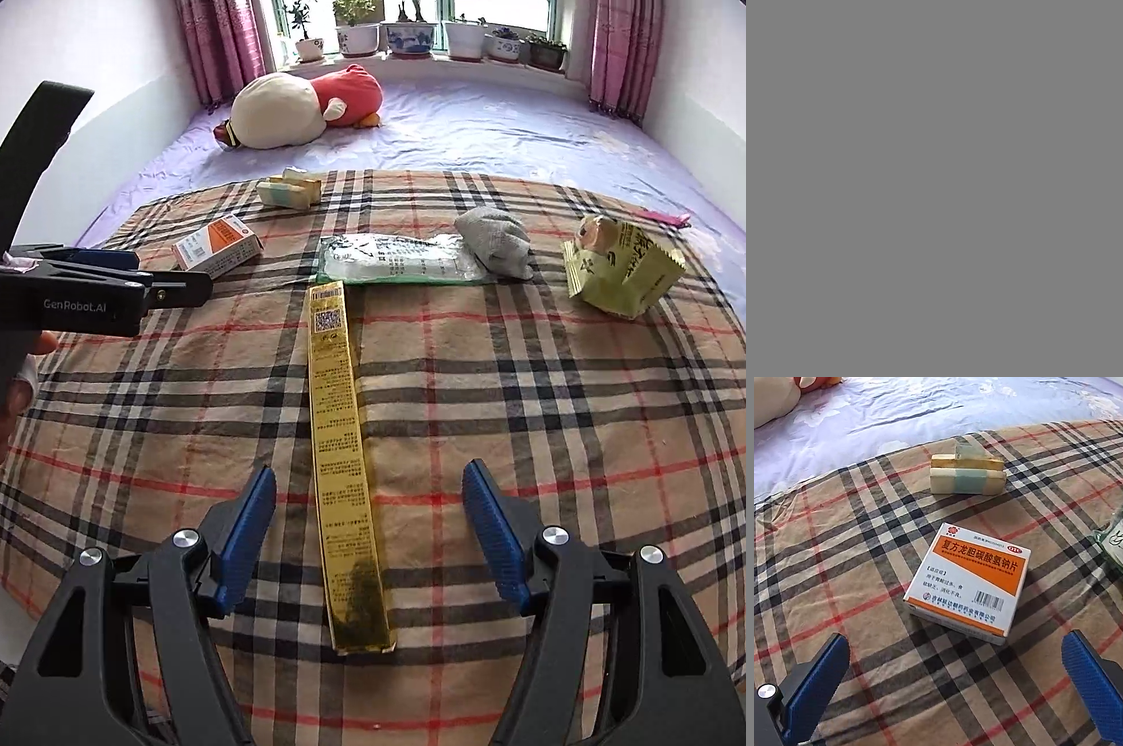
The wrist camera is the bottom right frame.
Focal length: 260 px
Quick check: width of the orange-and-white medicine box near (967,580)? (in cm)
About 5.0 cm.
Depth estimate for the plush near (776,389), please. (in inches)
About 22.0 in.
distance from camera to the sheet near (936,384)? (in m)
About 0.758 m.
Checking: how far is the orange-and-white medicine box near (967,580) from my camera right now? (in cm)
About 12.3 cm.
